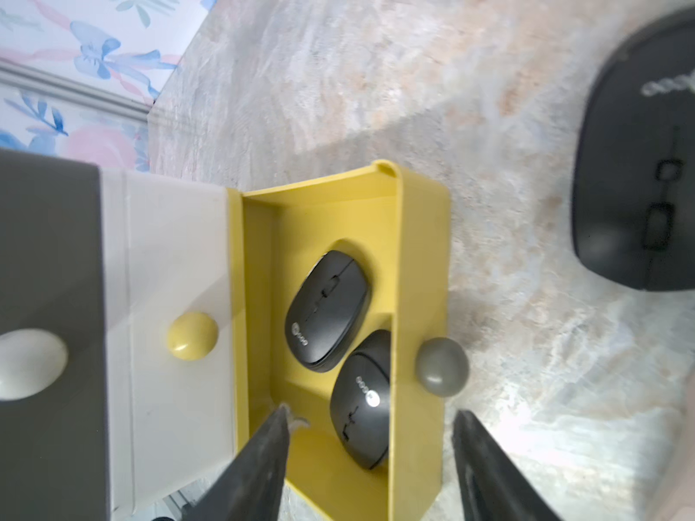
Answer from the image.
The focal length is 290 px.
To tow the white knob at (x=40, y=361) over to the yellow knob at (x=193, y=330), which way should the robot drag it, left or right?
Answer: Right
A sideways reach starts at the white knob at (x=40, y=361) and ends at the yellow knob at (x=193, y=330). Which image direction is that, left or right?
Answer: Right
